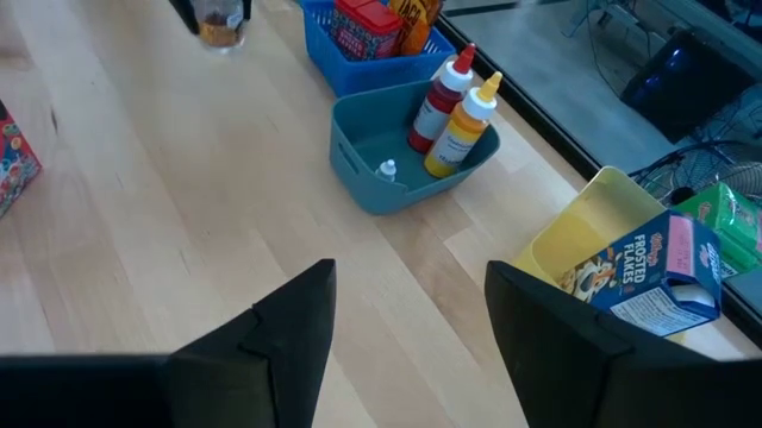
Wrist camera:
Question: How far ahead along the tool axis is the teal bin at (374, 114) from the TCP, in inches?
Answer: 11.5 inches

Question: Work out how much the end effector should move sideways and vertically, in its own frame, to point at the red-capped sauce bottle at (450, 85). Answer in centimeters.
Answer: right: 5.3 centimeters / up: 4.0 centimeters

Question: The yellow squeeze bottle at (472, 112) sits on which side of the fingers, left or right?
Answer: right

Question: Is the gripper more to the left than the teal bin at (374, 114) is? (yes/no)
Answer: no

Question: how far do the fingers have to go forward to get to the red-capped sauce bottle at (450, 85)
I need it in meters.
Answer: 0.275 meters

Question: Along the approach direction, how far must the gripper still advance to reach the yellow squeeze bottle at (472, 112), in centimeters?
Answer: 25.2 centimeters

